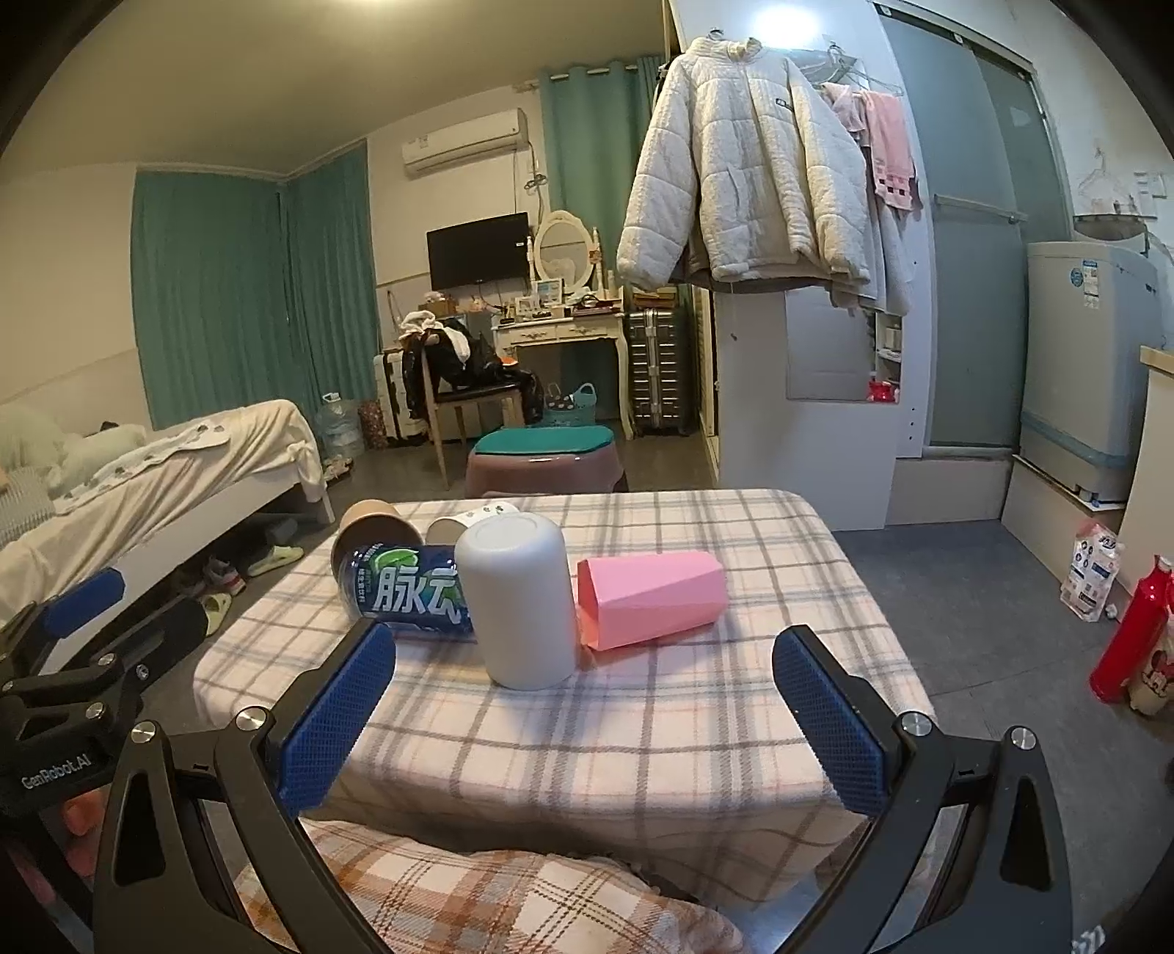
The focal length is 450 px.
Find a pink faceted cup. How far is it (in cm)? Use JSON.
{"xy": [650, 599], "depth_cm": 28.1}
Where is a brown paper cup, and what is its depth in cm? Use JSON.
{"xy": [370, 531], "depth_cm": 36.3}
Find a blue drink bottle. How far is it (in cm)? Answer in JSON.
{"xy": [408, 599], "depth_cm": 30.9}
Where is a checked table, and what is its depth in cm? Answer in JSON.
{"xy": [660, 726], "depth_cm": 23.9}
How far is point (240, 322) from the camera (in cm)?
253.5
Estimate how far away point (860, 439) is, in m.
1.233
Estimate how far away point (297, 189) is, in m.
2.632
